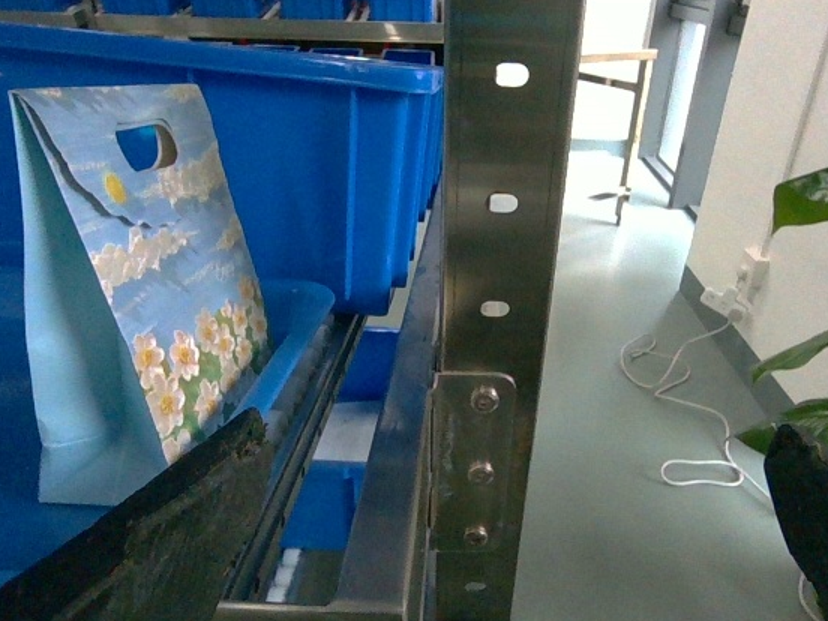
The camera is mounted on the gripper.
Prompt: how much do we shift the wrist sideways to center the fingers on the bag located at (138, 284)
Response: Left 13.3cm.

Prompt: Is the steel post located at (497, 284) within 2cm of the gripper's line of approach?
Response: Nope.

Prompt: Tell me the distance from the camera to the bag located at (138, 284).
Response: 22.4cm.

Prompt: Is the steel post located at (497, 284) beyond where the jaws end up after a 10cm advance along their pointing direction?
Response: Yep.

